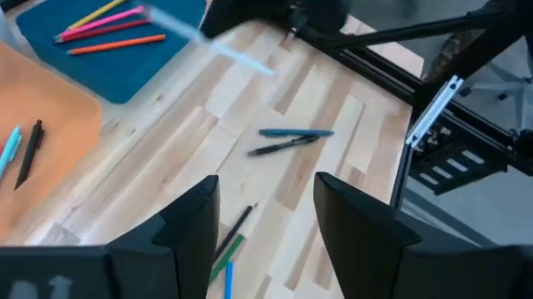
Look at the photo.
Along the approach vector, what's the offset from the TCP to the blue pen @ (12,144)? approximately 26.6 centimetres
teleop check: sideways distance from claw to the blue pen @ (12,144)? left by 30.7 centimetres
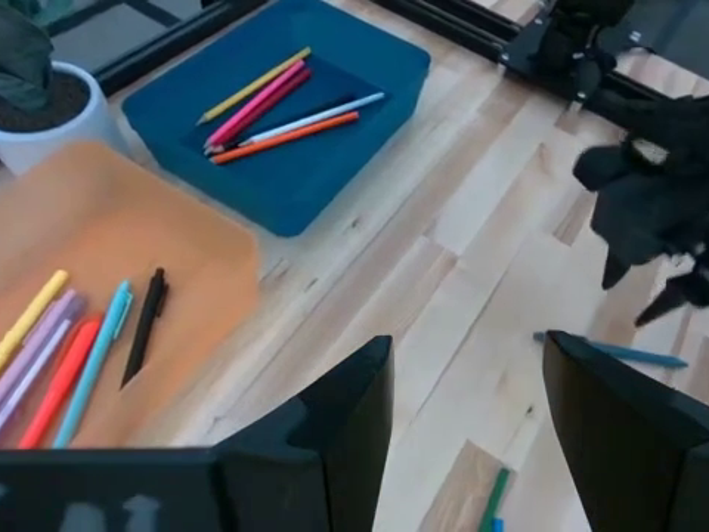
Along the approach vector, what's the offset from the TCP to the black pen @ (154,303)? approximately 25.5 centimetres
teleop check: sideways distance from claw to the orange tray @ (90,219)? left by 30.2 centimetres
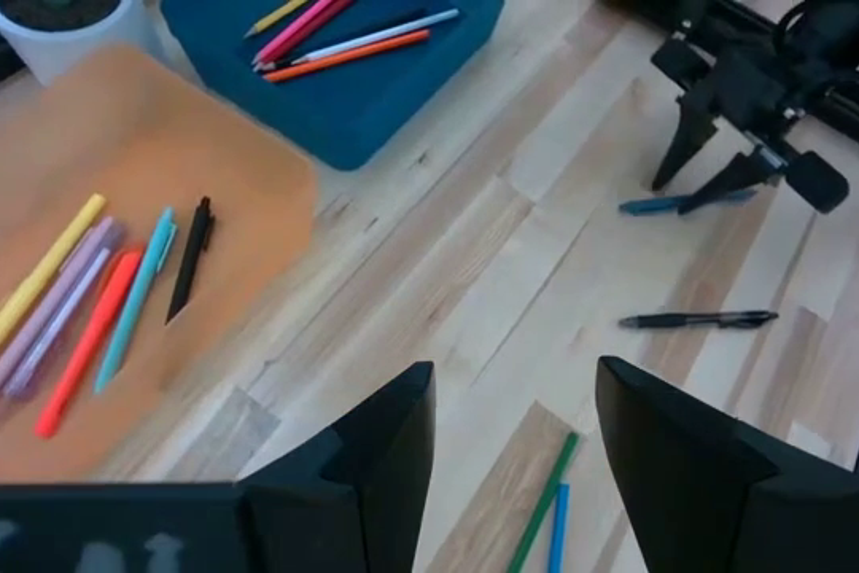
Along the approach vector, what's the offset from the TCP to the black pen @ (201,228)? approximately 27.4 centimetres
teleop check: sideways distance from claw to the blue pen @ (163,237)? left by 23.1 centimetres
